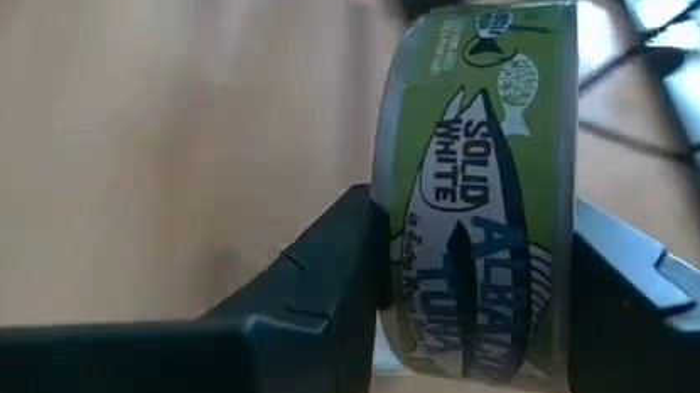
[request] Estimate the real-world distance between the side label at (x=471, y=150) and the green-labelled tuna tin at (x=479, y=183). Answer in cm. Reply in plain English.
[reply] The estimated distance from the green-labelled tuna tin to the side label is 0.5 cm.
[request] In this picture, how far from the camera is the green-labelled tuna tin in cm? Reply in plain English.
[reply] Along the camera's viewing axis, the green-labelled tuna tin is 8.5 cm out.
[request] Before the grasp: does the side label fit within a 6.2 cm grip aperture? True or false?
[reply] true
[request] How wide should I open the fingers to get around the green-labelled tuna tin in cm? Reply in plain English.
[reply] Edge to edge, the green-labelled tuna tin spans 3.2 cm.
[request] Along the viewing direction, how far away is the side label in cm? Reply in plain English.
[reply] From the lens, the side label is about 8.7 cm away.
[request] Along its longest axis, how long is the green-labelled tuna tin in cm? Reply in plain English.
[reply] At full length, the green-labelled tuna tin measures close to 6.6 cm.
